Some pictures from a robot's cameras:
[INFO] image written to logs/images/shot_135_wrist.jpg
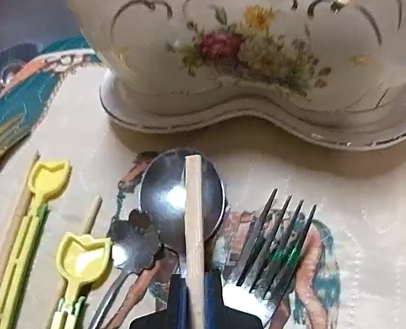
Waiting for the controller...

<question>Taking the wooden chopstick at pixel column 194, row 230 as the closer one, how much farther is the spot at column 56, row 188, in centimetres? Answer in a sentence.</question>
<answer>Seen from the camera, the spot at column 56, row 188 lies further off than the wooden chopstick at pixel column 194, row 230 by about 6.4 cm.</answer>
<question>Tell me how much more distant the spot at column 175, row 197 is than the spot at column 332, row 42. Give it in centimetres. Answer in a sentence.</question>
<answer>The difference in camera distance, the spot at column 175, row 197 minus the spot at column 332, row 42, is 3.7 cm.</answer>
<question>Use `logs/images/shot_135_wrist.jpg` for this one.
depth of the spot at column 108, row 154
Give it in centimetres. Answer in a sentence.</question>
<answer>Relative to the camera, the spot at column 108, row 154 sits at a depth of 21.0 cm.</answer>
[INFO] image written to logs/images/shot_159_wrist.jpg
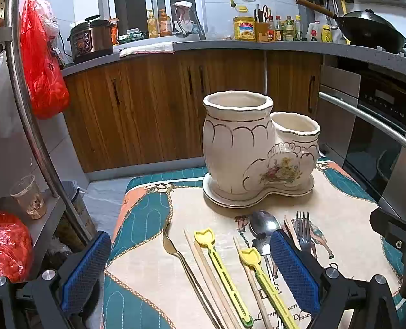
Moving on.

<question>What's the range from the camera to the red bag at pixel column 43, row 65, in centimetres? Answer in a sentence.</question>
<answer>The image puts the red bag at pixel column 43, row 65 at a depth of 56.1 cm.</answer>
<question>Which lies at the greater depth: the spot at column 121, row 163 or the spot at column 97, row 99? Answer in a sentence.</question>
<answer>Of the spot at column 121, row 163 and the spot at column 97, row 99, the more distant from the viewpoint is the spot at column 121, row 163.</answer>
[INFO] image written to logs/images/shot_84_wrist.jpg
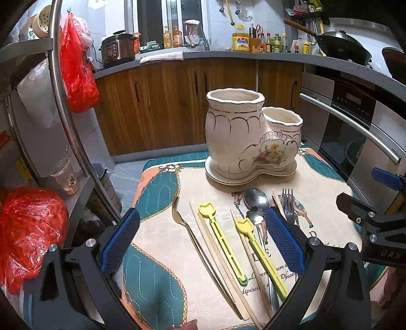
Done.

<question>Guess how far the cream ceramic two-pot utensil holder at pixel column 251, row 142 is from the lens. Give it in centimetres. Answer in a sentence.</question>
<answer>The z-distance from the camera to the cream ceramic two-pot utensil holder at pixel column 251, row 142 is 20.6 cm.</answer>
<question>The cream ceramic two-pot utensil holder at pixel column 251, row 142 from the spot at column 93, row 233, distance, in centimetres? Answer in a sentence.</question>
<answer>The segment joining the cream ceramic two-pot utensil holder at pixel column 251, row 142 and the spot at column 93, row 233 has a length of 71.6 cm.</answer>
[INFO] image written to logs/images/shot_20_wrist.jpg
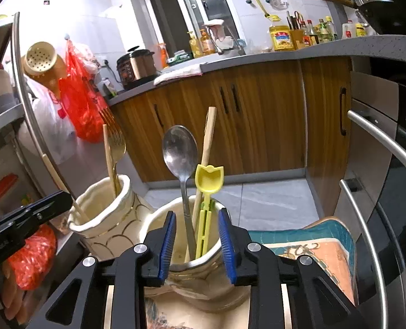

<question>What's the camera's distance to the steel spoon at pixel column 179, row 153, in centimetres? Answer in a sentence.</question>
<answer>In camera coordinates, the steel spoon at pixel column 179, row 153 has a depth of 16.0 cm.</answer>
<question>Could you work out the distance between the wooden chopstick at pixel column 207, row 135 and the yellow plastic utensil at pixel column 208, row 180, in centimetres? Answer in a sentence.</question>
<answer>The real-world distance between the wooden chopstick at pixel column 207, row 135 and the yellow plastic utensil at pixel column 208, row 180 is approximately 4.0 cm.</answer>
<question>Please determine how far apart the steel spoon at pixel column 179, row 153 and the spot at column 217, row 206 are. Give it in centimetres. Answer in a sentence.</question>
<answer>In the real scene, the steel spoon at pixel column 179, row 153 and the spot at column 217, row 206 are separated by 5.9 cm, point to point.</answer>
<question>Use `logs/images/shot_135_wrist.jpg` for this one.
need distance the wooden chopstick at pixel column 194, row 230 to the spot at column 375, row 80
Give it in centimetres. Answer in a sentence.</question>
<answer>Going straight from the wooden chopstick at pixel column 194, row 230 to the spot at column 375, row 80 covers 9.4 cm.</answer>
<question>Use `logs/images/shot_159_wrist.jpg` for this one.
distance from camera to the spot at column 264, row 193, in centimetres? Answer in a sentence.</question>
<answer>The distance from the camera to the spot at column 264, row 193 comes out to 27.9 cm.</answer>
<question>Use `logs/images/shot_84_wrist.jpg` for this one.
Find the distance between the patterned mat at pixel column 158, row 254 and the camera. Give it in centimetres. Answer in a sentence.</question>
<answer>The distance from the camera to the patterned mat at pixel column 158, row 254 is 17.7 cm.</answer>
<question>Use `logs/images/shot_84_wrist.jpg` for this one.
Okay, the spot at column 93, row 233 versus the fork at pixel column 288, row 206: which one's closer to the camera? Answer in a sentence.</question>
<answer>Comparing the spot at column 93, row 233 and the fork at pixel column 288, row 206, the smaller distance from the camera belongs to the fork at pixel column 288, row 206.</answer>
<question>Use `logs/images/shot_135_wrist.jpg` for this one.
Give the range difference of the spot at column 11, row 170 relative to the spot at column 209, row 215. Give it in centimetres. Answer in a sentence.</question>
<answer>The depth of the spot at column 11, row 170 minus the depth of the spot at column 209, row 215 comes out to 5.3 cm.</answer>
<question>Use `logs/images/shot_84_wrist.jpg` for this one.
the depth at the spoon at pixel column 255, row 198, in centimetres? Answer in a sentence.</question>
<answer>The distance from the camera to the spoon at pixel column 255, row 198 comes out to 23.0 cm.</answer>
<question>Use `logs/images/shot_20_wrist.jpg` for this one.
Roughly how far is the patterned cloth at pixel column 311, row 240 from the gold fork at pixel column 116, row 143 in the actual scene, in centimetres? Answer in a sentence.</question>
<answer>The distance from the patterned cloth at pixel column 311, row 240 to the gold fork at pixel column 116, row 143 is 28.0 cm.</answer>
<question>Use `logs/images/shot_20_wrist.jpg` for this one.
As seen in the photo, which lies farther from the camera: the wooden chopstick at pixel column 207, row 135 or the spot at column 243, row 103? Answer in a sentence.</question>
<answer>Of the wooden chopstick at pixel column 207, row 135 and the spot at column 243, row 103, the more remote from the camera is the spot at column 243, row 103.</answer>
